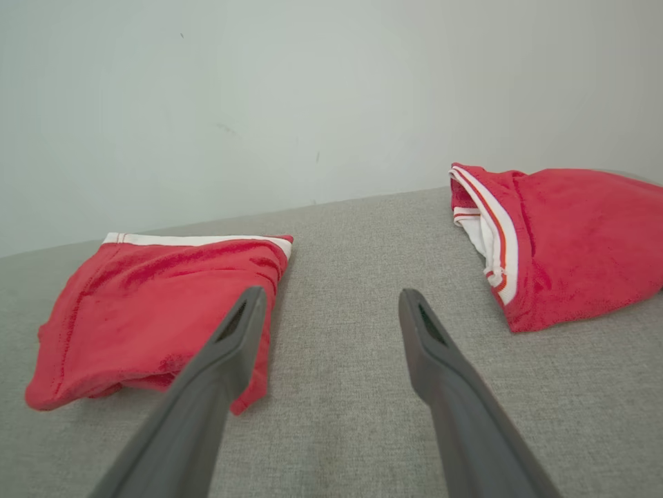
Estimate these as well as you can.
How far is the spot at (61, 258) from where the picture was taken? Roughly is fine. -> around 46 cm
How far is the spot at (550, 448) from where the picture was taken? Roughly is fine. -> around 15 cm
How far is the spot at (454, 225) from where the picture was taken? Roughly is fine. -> around 31 cm
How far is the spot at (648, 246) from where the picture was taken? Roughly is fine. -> around 20 cm
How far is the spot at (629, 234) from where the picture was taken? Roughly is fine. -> around 22 cm
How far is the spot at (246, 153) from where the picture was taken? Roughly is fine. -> around 65 cm
